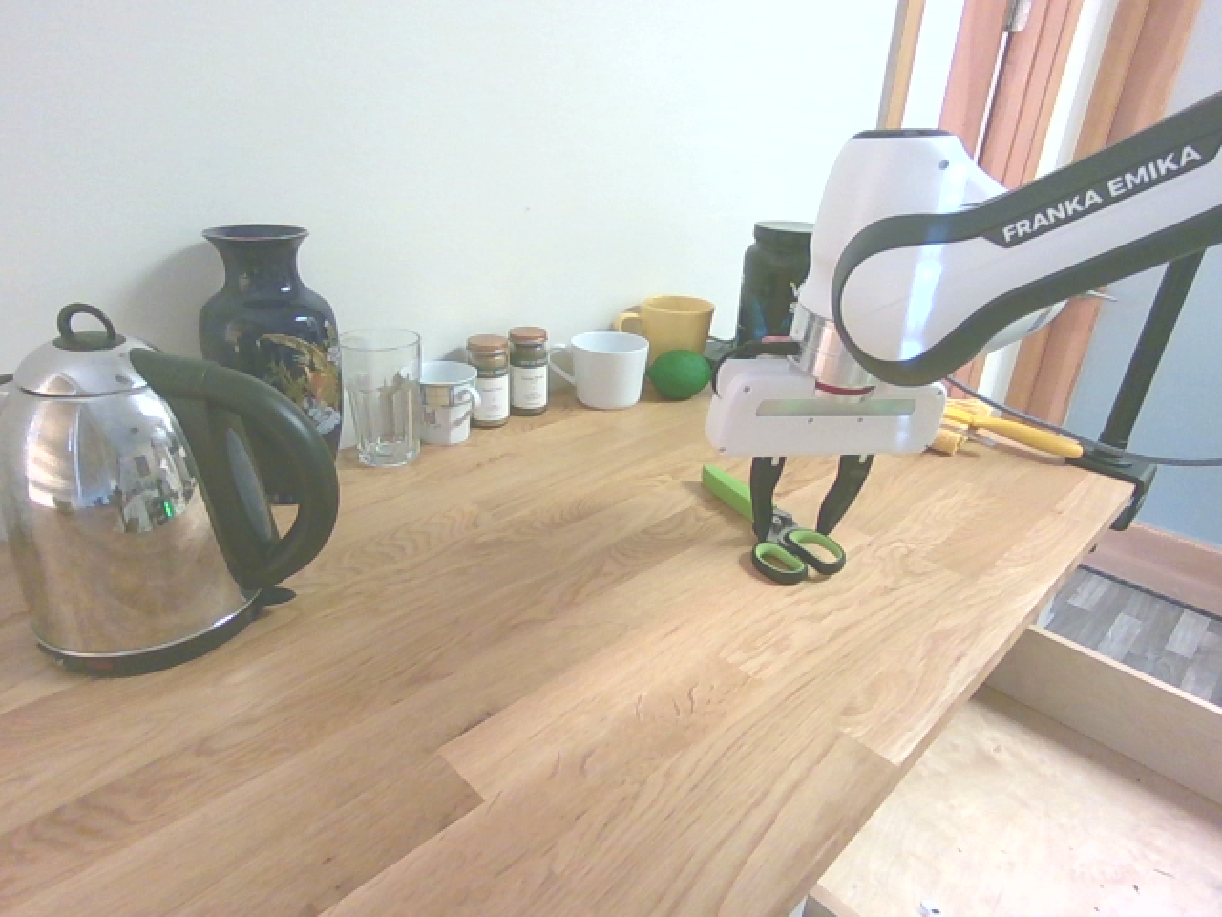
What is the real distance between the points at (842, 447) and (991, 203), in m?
0.273
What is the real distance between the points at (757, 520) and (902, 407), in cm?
15.6
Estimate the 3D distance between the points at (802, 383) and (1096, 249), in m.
0.247
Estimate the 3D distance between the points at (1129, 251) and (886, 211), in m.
0.177
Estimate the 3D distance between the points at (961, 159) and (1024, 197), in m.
0.131
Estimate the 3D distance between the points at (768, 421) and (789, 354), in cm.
5.6
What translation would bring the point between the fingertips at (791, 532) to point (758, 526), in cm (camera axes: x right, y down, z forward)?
-3.5, -0.8, -2.5
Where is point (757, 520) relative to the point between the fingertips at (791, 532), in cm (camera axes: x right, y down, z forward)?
-3.8, -1.3, -2.8
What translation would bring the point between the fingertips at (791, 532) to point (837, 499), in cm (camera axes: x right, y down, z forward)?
3.7, -3.2, -2.0
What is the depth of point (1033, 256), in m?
0.371
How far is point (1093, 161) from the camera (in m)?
0.349
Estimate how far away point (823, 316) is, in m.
0.555
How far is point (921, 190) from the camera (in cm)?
49.0
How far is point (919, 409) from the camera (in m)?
0.618
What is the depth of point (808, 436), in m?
0.612
